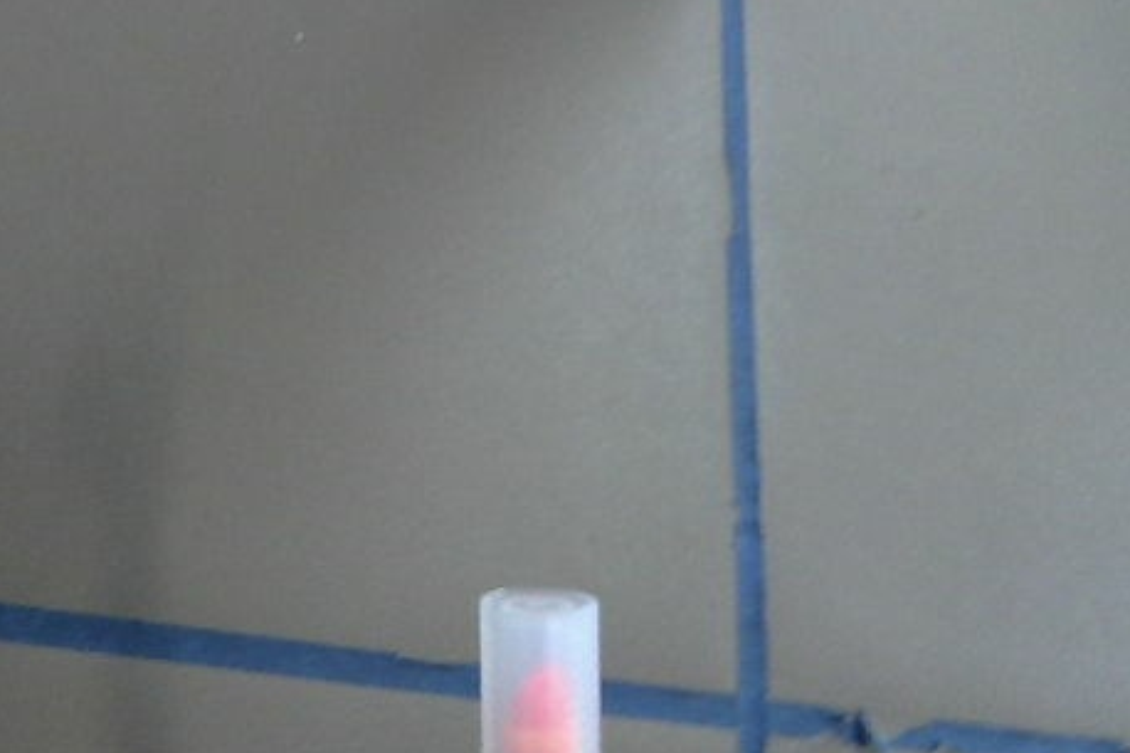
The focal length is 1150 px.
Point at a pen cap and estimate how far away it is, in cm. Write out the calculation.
Pixel: (539, 633)
Endpoints: (481, 726), (597, 725)
Size in pixels = sqrt((597 - 481)^2 + (726 - 725)^2) = 116 px
Physical size ≈ 1.5 cm
Distance = focal length * physical size / size in pixels = 1150 * 1.5 / 116 = 14.9 cm
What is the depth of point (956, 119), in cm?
41.2
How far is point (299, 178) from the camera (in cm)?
36.0
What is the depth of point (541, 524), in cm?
32.9
